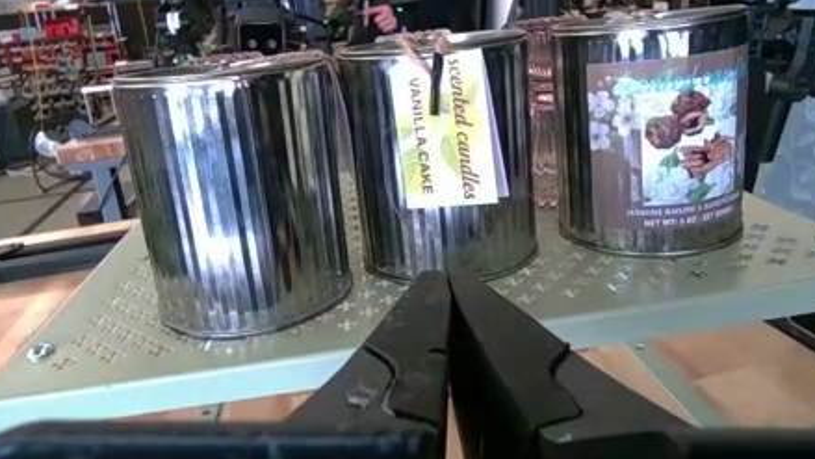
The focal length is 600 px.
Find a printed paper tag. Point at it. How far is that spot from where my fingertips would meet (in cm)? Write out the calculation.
Where the fingertips would meet: pixel (456, 312), depth ≈ 11.0 cm
Printed paper tag: pixel (452, 153), depth ≈ 21.3 cm
Ahead = object depth - fingertip depth = 21.3 - 11.0 = 10.3 cm
Right of the fingertips ≈ 0.8 cm
Down from the fingertips ≈ -3.8 cm
Distance = √(ahead² + right² + down²) = √(10.3² + 0.8² + (-3.8)²) = 11.0 cm
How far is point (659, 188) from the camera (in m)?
0.24
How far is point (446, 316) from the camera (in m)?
0.09
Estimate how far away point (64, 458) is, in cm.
3.5
